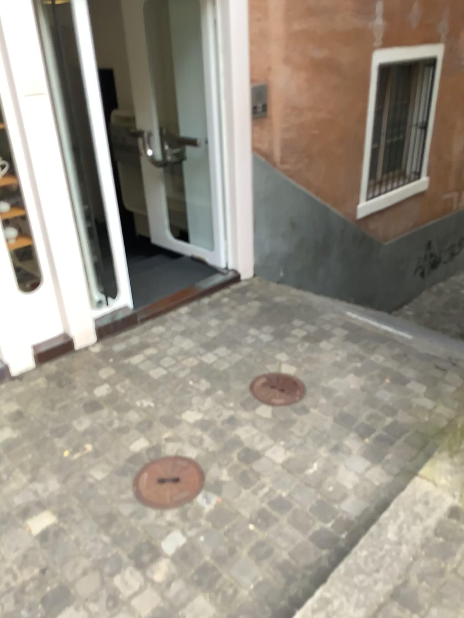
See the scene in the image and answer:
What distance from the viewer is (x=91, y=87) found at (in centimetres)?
279

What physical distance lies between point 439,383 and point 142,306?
2.00 metres

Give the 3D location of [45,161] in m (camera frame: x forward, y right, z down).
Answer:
(2.65, -0.97, -0.74)

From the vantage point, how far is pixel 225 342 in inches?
128

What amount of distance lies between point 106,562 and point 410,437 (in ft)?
4.78

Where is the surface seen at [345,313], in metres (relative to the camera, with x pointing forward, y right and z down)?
(3.58, 0.81, 0.08)

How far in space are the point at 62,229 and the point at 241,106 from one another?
5.02 ft

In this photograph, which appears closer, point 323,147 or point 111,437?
point 111,437

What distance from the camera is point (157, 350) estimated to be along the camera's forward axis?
317 cm

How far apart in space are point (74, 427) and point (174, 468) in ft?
1.96

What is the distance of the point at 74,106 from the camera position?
2.81 m

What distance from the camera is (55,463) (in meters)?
2.28

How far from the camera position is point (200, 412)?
2.61 meters

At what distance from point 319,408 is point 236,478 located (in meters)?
0.64

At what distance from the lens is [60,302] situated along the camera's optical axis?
298 centimetres

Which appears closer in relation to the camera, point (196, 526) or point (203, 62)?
point (196, 526)

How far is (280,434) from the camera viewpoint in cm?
243

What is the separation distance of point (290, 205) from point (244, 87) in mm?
1090

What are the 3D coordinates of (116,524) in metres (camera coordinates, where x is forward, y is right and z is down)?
(1.97, -0.45, 0.86)

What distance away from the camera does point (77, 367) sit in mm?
3012

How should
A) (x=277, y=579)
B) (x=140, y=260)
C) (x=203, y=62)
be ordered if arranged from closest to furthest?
(x=277, y=579) → (x=203, y=62) → (x=140, y=260)

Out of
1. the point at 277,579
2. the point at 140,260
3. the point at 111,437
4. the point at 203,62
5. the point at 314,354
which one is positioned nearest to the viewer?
the point at 277,579
